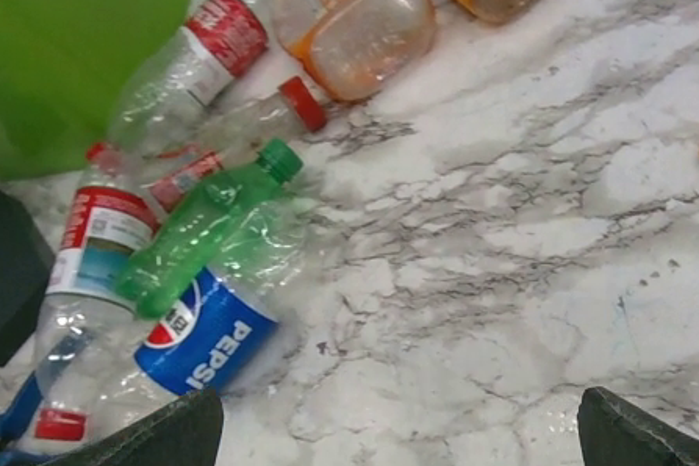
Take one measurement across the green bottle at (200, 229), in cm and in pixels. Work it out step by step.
Actual size ~ 15.5 cm
Edge pixels: (131, 299), (285, 143)
Apparent size = sqrt((285 - 131)**2 + (299 - 143)**2) = 219 px
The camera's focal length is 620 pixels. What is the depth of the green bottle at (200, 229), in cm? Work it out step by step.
Depth = focal length * actual size / apparent size = 620 * 15.5 / 219 = 43.9 cm
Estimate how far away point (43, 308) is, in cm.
45.5
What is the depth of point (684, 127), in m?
0.363
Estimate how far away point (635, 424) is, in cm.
11.5
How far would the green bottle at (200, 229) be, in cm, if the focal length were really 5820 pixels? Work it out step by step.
Depth = focal length * actual size / apparent size = 5820 * 15.5 / 219 = 411.9 cm
